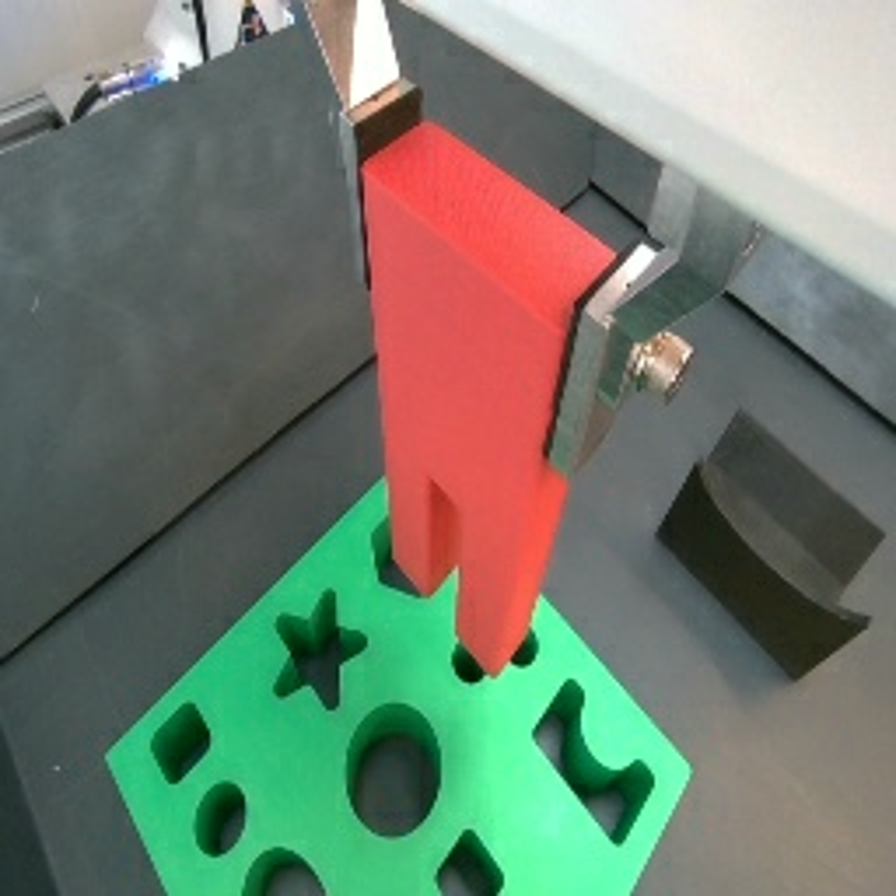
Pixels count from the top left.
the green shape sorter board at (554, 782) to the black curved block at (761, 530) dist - 9.7 inches
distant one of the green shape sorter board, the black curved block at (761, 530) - The black curved block
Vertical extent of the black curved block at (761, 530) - 2.5 inches
